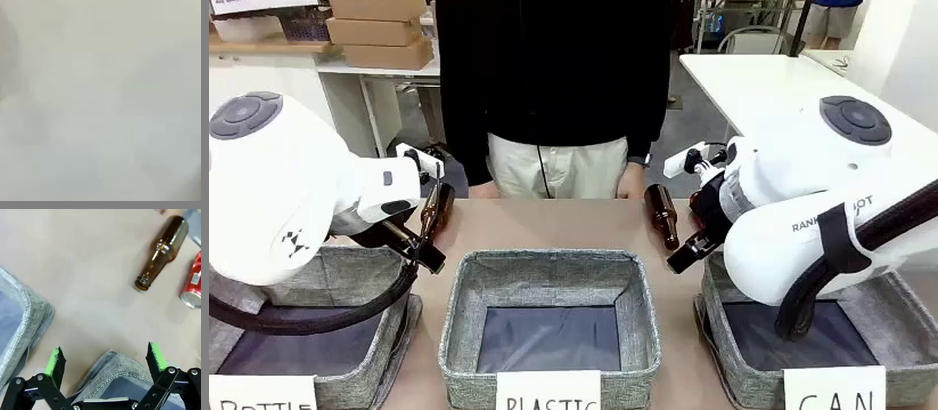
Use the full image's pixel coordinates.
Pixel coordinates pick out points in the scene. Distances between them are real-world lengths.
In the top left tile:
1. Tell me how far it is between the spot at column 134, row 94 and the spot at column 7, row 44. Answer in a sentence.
The distance separating the spot at column 134, row 94 and the spot at column 7, row 44 is roughly 10.2 centimeters.
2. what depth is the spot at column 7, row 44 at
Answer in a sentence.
The distance between the lens and the spot at column 7, row 44 is 26.5 centimeters.
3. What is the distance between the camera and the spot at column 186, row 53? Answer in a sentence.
The depth of the spot at column 186, row 53 is 25.3 centimeters.
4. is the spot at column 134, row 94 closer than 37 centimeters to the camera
yes
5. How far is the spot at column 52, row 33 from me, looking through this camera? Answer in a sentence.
Along the camera's viewing axis, the spot at column 52, row 33 is 26.4 centimeters out.
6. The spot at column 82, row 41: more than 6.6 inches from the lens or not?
yes
